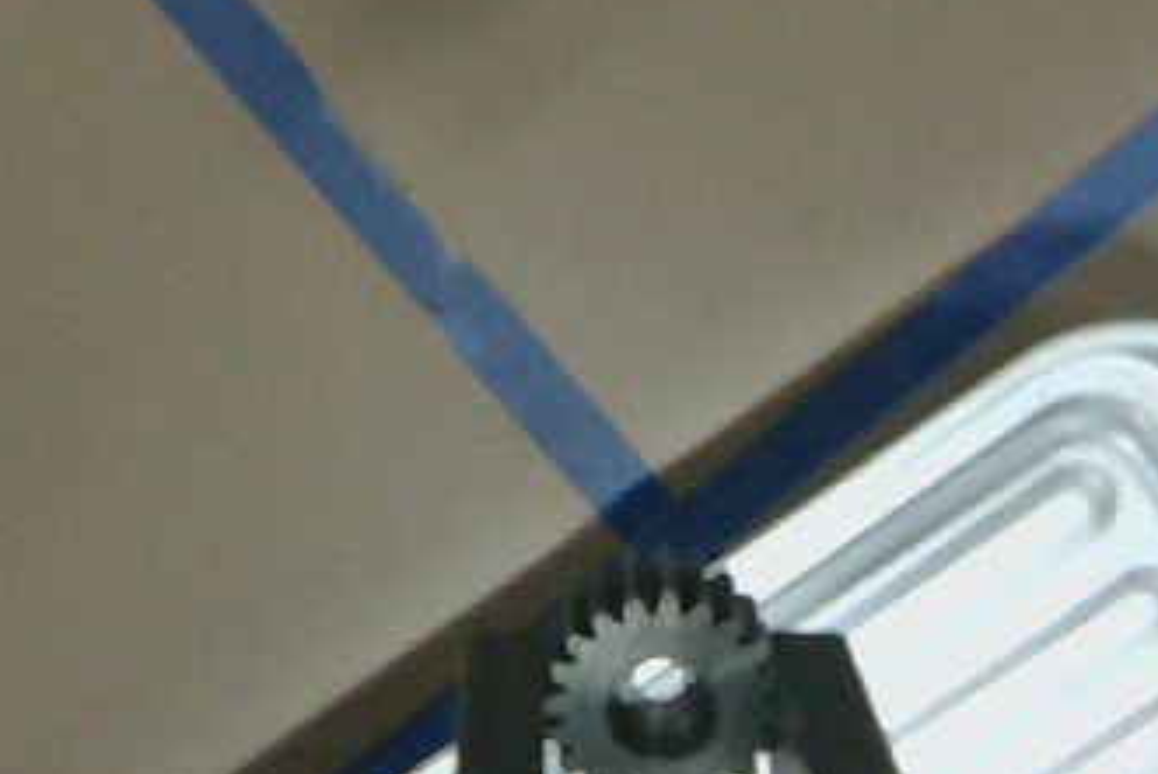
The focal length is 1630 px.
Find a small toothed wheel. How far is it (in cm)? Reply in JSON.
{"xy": [662, 709], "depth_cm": 15.0}
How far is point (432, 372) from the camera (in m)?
0.229
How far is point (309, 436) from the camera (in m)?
0.230
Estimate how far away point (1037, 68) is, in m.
0.224
